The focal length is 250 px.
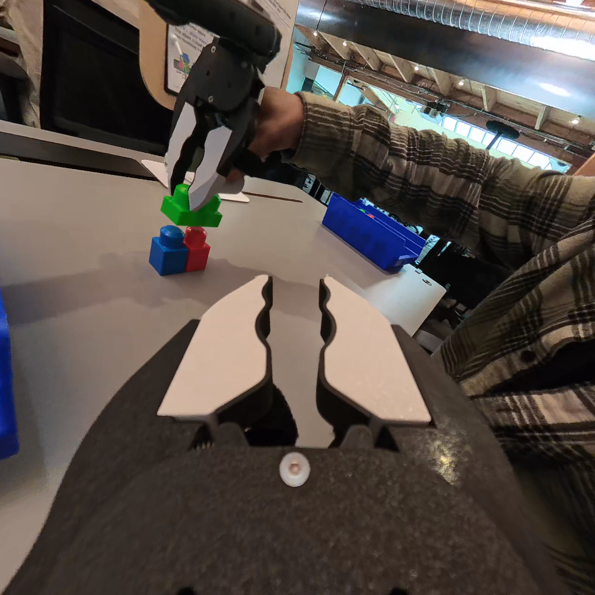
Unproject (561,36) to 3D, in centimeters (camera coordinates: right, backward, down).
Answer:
(263.5, -249.0, -260.8)

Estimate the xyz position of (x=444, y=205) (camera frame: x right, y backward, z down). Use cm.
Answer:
(20.2, -34.4, -12.6)

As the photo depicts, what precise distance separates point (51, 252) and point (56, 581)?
344 millimetres

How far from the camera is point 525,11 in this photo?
8.459 feet

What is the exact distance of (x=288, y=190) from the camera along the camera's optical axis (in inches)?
39.22

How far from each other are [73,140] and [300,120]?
0.537 m

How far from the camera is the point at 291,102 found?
0.270 metres

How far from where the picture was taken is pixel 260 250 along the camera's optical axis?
491mm

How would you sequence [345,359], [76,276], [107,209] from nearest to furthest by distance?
[345,359]
[76,276]
[107,209]

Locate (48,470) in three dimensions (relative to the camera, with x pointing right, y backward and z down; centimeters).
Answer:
(-14.8, -14.8, 10.3)

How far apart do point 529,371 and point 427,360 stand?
0.788ft

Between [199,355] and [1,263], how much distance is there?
301mm

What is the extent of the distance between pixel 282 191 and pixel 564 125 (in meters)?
7.281

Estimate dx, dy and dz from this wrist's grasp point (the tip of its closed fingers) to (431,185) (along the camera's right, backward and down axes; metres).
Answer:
(0.179, -0.188, -0.139)

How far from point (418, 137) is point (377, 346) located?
348mm

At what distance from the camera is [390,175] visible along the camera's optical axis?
32.7cm

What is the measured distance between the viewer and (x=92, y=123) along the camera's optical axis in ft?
3.254

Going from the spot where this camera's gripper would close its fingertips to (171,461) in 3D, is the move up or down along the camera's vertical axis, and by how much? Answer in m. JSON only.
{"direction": "down", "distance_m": 0.042}

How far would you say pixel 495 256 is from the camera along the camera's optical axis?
374mm

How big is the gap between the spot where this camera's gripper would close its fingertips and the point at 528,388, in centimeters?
24.8

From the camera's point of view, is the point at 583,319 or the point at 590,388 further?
the point at 583,319

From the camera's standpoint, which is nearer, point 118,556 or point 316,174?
point 118,556

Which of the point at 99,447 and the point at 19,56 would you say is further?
the point at 19,56

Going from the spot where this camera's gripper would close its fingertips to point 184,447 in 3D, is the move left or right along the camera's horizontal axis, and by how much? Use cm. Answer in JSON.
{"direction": "left", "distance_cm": 2.5}

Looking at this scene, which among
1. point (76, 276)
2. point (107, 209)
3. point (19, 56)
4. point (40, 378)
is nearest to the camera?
point (40, 378)

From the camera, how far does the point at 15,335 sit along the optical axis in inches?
7.73

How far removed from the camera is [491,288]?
189.4cm
